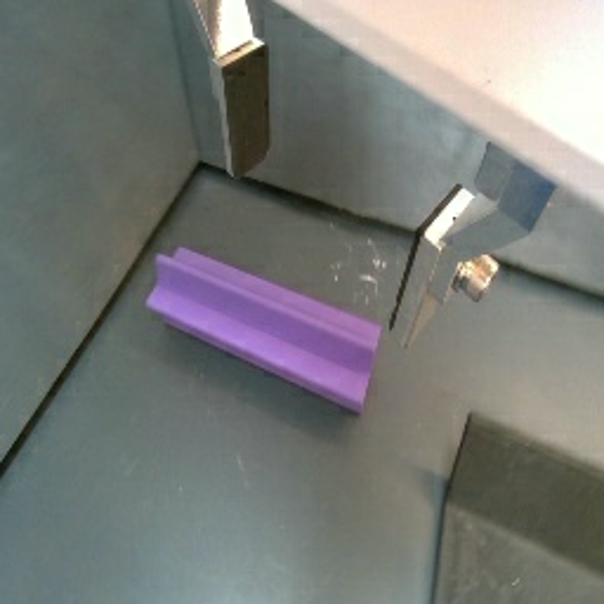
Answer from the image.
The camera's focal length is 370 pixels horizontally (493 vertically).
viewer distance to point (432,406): 0.237 meters
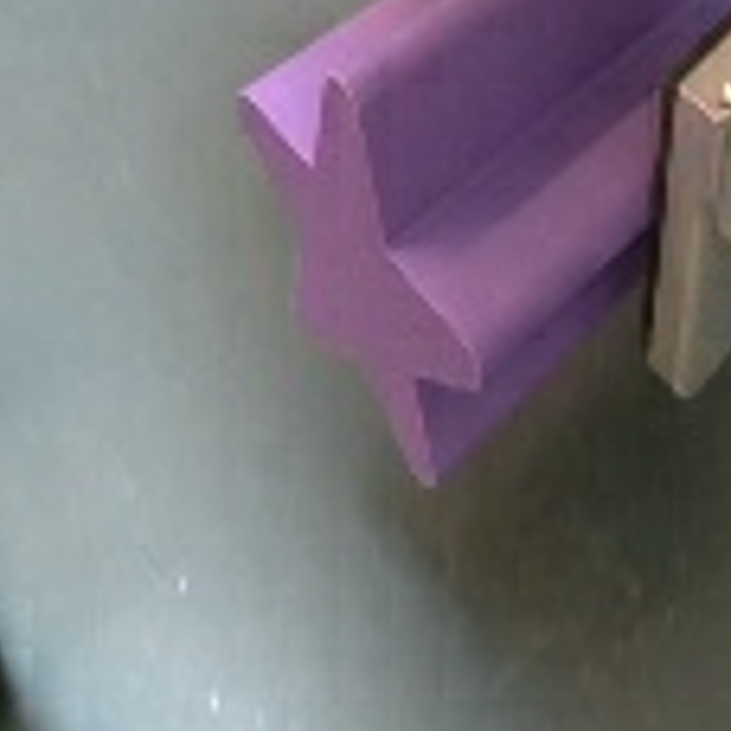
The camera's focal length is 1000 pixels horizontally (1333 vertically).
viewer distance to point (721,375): 0.168 meters
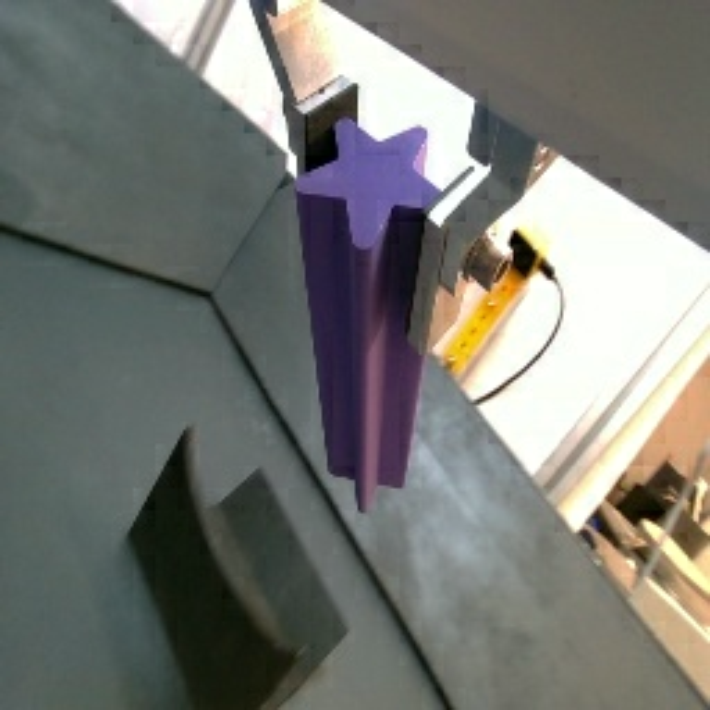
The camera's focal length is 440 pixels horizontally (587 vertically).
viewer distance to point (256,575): 0.326 meters
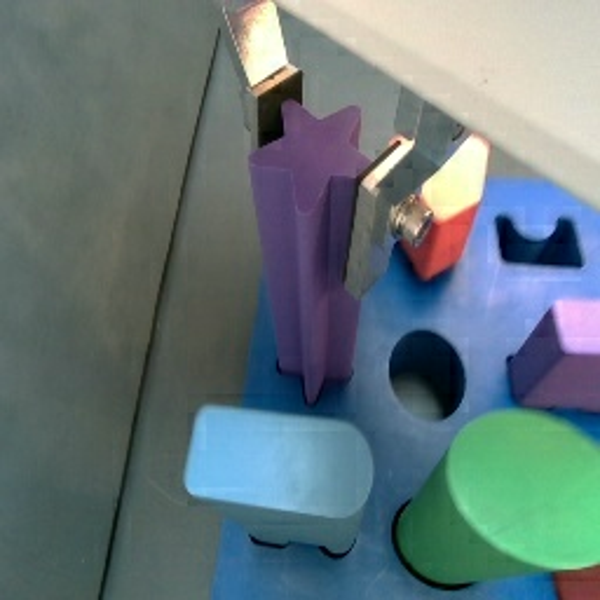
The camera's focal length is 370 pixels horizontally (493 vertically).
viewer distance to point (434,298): 0.232 meters
